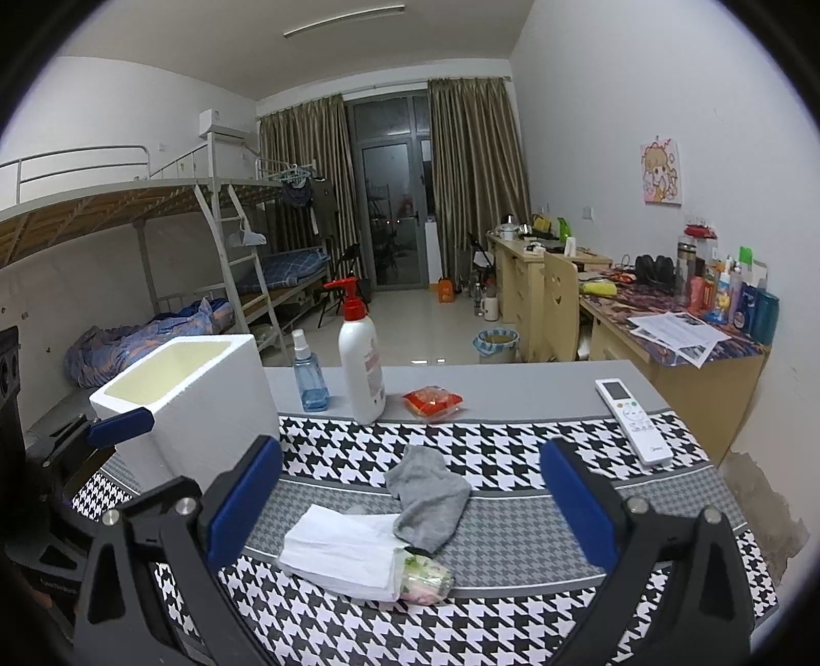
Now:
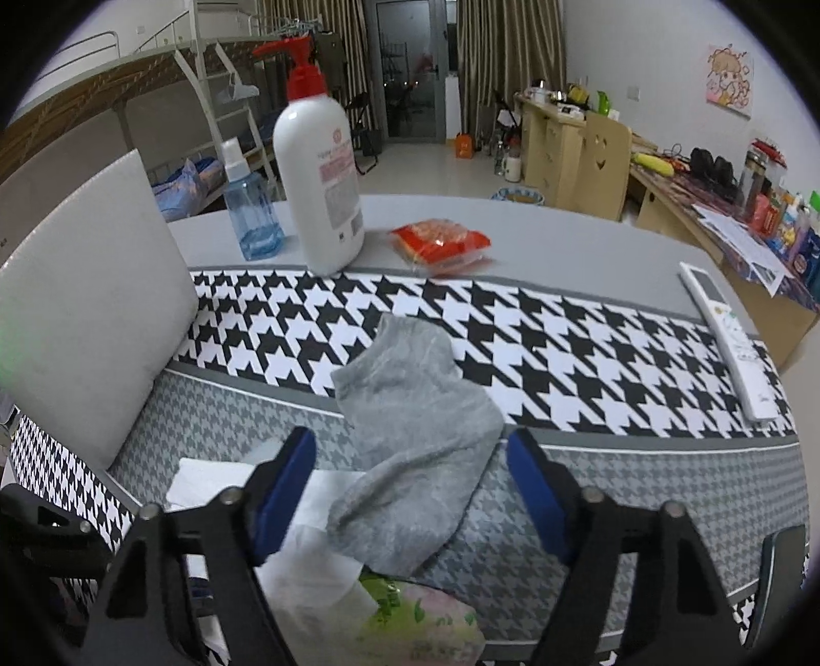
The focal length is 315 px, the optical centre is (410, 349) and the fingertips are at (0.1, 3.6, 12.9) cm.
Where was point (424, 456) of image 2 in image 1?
[434, 498]
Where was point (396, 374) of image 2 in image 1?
[416, 473]
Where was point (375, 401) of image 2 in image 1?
[407, 486]
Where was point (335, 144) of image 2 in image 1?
[371, 348]
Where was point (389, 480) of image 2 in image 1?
[419, 510]
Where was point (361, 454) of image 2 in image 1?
[402, 508]
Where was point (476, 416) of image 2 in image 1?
[457, 486]
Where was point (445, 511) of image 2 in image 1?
[446, 525]
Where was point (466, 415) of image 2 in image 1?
[452, 487]
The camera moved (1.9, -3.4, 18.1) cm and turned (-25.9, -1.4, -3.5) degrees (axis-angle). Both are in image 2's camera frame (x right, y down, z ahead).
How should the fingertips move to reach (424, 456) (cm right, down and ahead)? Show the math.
Same point in image 1: (434, 498)
Lens distortion: too large to triangulate
Depth by eye ≈ 13.0 cm
Right of the camera ≈ 0.6 cm
Down from the camera ≈ 4.6 cm
From the fingertips = (right, down, depth) - fingertips = (0.6, 4.6, 13.0) - (0.1, 3.6, 12.9) = (0.5, 1.0, 0.1) cm
Between the fingers? yes
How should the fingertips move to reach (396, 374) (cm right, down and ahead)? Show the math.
Same point in image 1: (416, 473)
Lens distortion: too large to triangulate
Depth by eye ≈ 17.2 cm
Right of the camera = (x - centre x) × depth / focal length = (396 - 410) × 17.2 / 315 = -0.8 cm
Down from the camera = (y - centre y) × depth / focal length = (374 - 349) × 17.2 / 315 = 1.4 cm
From the fingertips = (right, down, depth) - fingertips = (-0.8, 1.4, 17.2) - (0.1, 3.6, 12.9) = (-0.9, -2.2, 4.3) cm
Between the fingers? no
